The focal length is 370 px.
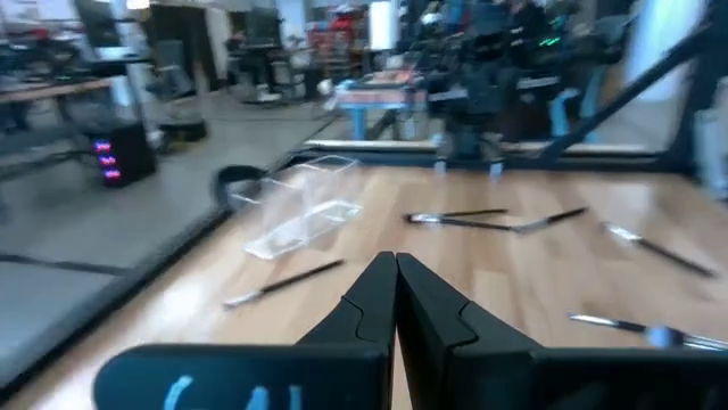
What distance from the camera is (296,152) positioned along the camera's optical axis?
2.609 ft

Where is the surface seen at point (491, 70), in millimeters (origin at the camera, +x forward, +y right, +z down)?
(506, 173, -192)

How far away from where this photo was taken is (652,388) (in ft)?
0.12

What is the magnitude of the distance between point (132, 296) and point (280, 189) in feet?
0.96

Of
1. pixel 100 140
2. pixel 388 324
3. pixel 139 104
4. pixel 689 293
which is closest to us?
pixel 388 324

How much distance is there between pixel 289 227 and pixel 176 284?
0.528 ft

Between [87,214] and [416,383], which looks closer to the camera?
[416,383]

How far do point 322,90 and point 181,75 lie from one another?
1.66 m

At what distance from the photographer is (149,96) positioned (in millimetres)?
3805

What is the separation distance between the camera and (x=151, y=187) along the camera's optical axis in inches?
115.17

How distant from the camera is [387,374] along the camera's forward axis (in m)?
0.04

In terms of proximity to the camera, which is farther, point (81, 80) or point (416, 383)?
point (81, 80)

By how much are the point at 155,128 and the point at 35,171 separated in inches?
41.57

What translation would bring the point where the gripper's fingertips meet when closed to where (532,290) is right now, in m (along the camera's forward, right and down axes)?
(0.266, 0.160, 0.065)

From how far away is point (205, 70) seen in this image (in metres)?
4.49

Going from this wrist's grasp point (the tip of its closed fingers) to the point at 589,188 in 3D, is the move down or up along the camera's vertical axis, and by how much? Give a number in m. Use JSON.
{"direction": "up", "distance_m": 0.053}

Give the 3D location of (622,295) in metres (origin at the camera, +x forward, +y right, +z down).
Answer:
(0.361, 0.254, 0.086)

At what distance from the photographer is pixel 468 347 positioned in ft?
0.19

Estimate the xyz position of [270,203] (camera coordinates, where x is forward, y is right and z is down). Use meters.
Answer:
(0.593, -0.155, -0.009)

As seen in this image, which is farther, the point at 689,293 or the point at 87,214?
the point at 87,214

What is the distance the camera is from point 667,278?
382mm

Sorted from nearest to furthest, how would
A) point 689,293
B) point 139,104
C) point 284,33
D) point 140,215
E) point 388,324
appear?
point 388,324 → point 689,293 → point 140,215 → point 139,104 → point 284,33

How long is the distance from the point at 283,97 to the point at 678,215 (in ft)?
16.13

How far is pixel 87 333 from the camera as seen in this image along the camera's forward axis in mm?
354

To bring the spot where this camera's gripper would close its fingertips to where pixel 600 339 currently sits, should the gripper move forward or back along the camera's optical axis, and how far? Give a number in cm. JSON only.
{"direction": "forward", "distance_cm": 20.4}

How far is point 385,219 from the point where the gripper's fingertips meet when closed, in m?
0.43

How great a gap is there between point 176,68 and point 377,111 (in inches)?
133.98
